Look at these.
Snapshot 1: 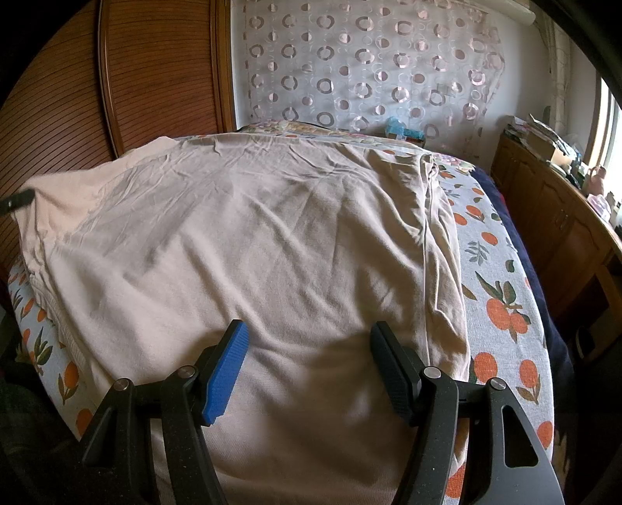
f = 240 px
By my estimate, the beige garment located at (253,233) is 172 mm from the camera.
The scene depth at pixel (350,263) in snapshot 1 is 149 mm.
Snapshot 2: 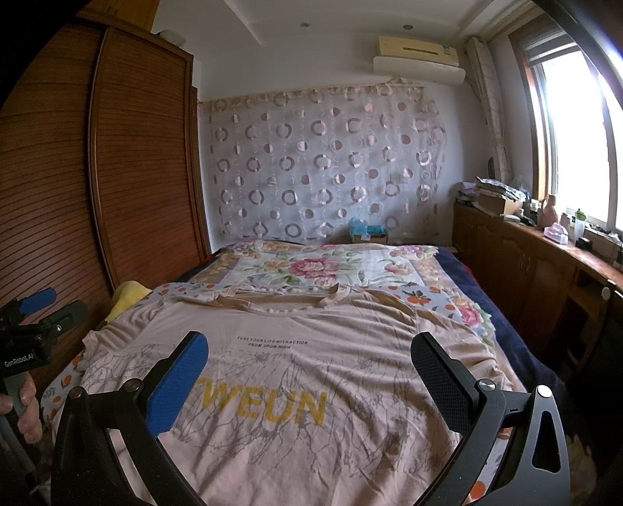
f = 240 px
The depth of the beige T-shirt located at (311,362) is 290 mm.
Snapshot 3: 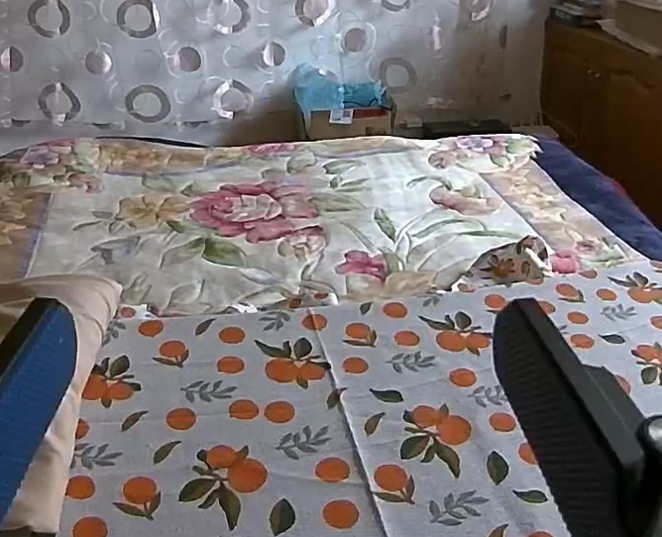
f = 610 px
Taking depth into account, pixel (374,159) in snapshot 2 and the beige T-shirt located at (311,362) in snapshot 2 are 1970 mm apart.
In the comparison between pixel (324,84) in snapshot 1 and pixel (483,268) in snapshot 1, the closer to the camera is pixel (483,268) in snapshot 1.
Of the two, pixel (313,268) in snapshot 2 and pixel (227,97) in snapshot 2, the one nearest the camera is pixel (313,268) in snapshot 2.
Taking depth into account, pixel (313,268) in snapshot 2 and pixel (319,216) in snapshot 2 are 1005 mm apart.
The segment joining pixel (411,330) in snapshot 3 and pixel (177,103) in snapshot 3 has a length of 1774 mm.
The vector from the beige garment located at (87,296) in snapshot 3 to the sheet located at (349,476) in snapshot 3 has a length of 232 mm.
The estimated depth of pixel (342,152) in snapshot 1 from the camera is 285 mm.
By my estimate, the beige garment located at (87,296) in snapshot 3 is 433 mm from the camera.
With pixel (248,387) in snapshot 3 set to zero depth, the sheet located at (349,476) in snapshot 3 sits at -63 mm.
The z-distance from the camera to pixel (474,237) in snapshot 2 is 1591 mm.
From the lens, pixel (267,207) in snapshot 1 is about 194 mm away.
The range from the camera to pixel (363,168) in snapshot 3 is 1398 mm.
